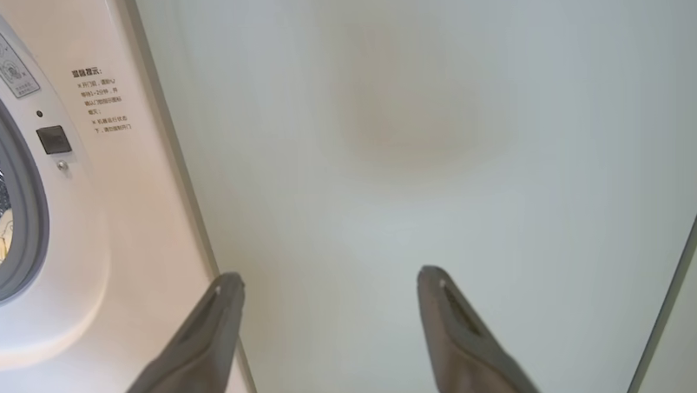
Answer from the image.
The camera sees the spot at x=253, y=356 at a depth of 428 millimetres.
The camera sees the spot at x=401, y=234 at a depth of 361 millimetres.
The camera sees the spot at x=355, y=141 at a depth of 323 millimetres.
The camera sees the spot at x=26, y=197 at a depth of 360 millimetres.
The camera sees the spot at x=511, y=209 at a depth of 352 millimetres.
